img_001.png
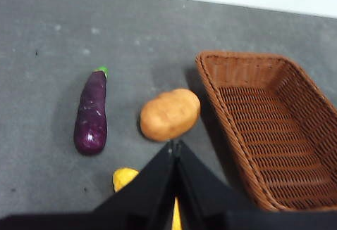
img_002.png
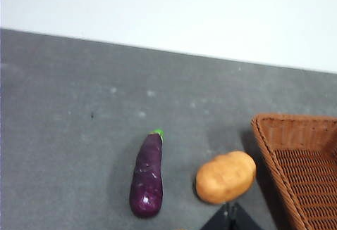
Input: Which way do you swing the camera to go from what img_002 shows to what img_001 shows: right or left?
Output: right
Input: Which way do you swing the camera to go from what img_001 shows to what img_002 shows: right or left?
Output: left
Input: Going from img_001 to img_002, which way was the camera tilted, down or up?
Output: up
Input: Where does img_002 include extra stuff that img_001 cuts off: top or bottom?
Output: top
